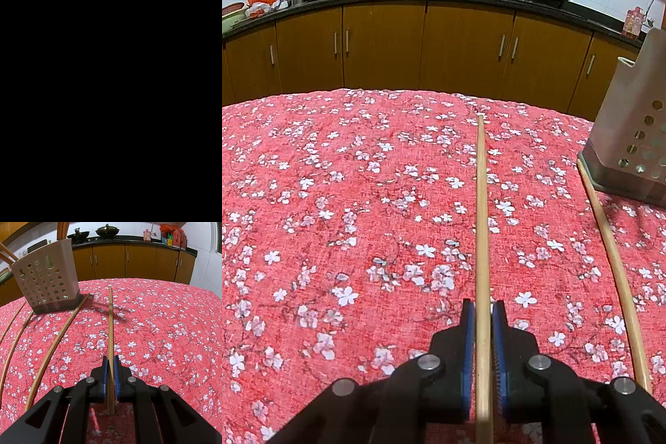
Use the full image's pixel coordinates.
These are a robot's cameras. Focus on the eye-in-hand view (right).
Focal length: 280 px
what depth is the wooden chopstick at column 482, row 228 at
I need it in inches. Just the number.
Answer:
6.2
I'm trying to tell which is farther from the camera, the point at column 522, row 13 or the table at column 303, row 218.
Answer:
point at column 522, row 13
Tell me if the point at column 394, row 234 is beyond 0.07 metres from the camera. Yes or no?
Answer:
Yes.
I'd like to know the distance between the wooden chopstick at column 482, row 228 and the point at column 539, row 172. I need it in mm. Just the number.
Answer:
89
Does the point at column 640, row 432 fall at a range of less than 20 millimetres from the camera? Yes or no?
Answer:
No.
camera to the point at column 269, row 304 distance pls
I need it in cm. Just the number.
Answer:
12.1
